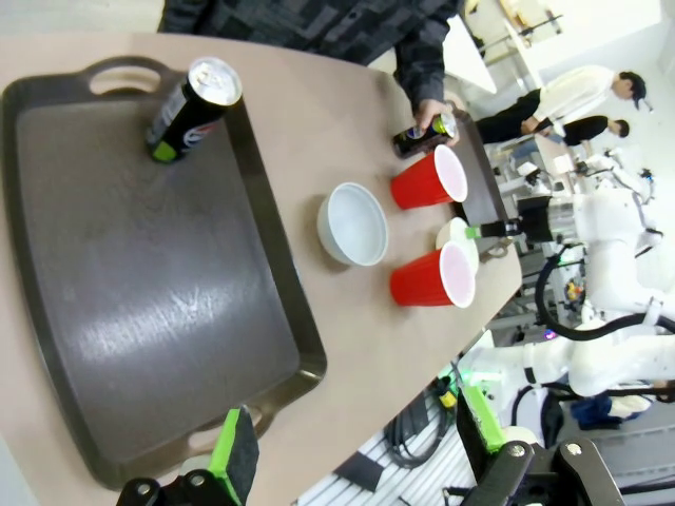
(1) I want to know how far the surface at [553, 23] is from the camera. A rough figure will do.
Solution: The depth is 388 centimeters.
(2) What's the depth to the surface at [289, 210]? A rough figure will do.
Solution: Looks like 50 centimeters.
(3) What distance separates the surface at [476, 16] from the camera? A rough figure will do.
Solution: Estimated at 444 centimeters.
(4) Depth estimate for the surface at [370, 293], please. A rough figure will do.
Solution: It's about 58 centimeters away.
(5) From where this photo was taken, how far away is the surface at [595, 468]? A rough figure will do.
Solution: Looks like 7 centimeters.
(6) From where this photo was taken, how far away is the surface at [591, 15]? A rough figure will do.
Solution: I'd say 341 centimeters.
